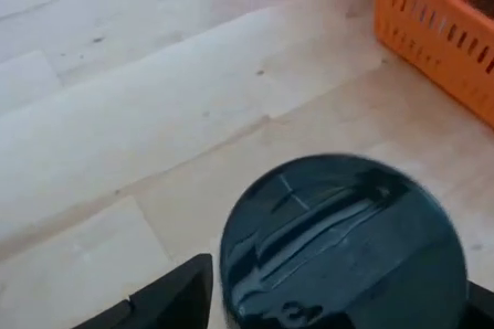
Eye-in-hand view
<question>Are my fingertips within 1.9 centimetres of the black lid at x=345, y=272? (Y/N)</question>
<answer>N</answer>
